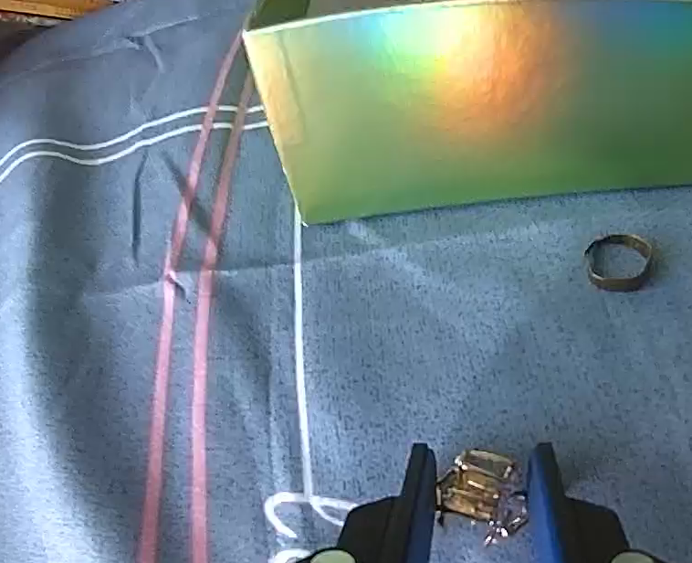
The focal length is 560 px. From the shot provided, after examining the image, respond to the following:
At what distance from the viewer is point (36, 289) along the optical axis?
19.6cm

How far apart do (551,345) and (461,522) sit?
0.174 feet

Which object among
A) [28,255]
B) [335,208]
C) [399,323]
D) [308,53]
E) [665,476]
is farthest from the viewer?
[28,255]

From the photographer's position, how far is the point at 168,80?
0.281 metres

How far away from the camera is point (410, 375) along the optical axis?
5.69 inches

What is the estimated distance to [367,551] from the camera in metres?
0.083

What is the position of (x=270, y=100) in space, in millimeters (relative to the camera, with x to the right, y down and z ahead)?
(-22, -48, 146)

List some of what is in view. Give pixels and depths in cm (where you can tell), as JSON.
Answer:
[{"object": "blue striped cloth", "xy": [22, 302], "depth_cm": 19.5}, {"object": "dark ring", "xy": [618, 282]}, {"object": "shiny green open box", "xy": [614, 102], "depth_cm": 14.0}]

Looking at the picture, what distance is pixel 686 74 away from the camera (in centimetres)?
12.9

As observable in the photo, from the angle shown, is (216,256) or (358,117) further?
(216,256)

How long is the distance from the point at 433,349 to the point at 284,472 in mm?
51

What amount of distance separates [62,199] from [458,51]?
0.185 m

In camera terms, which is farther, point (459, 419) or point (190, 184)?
point (190, 184)

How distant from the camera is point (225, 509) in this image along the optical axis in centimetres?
13.2

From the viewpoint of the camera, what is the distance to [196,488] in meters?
0.137

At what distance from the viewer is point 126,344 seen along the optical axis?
0.173m

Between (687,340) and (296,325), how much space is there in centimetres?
11.1

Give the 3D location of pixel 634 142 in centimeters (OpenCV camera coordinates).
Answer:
(8.5, -4.4, 15.1)
